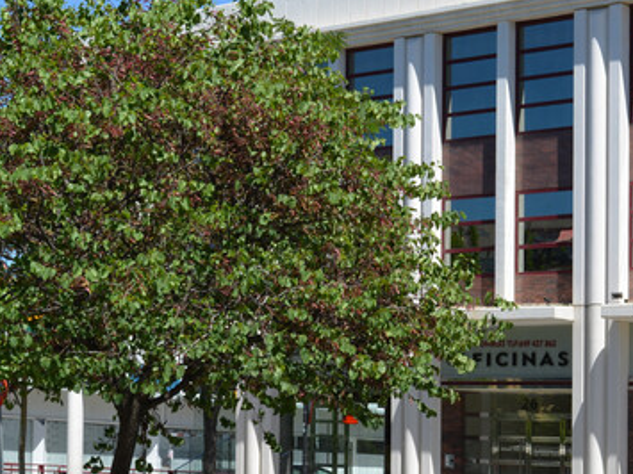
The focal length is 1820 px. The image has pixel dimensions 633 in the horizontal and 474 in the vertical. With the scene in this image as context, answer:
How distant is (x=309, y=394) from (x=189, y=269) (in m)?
1.72

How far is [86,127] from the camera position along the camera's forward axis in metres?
12.8

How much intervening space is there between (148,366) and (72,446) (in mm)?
28405

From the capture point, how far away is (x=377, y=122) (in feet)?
49.1

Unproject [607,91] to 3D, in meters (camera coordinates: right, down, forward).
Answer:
(5.49, -2.74, 34.04)

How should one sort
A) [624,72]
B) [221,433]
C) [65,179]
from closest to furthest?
[65,179], [624,72], [221,433]

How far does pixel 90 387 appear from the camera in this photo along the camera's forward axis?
44.8 feet

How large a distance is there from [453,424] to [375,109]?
75.1ft

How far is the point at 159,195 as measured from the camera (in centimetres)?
1288

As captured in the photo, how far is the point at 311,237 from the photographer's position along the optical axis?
13.7m

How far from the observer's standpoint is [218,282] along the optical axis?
12899 millimetres

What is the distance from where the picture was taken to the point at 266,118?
43.6ft

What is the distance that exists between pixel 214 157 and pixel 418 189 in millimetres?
2534

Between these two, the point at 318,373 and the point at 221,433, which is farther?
the point at 221,433

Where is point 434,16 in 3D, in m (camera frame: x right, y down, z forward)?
(2.36, -4.43, 36.31)

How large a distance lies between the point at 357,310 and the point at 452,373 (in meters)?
24.1

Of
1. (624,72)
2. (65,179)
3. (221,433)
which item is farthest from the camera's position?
(221,433)

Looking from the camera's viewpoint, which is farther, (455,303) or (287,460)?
(287,460)

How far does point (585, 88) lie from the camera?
34.3 metres

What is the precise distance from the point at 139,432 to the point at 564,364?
2141cm

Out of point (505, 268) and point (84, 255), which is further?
point (505, 268)

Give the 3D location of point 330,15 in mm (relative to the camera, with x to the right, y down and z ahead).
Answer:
(300, -4705, 38367)

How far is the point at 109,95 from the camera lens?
43.6ft
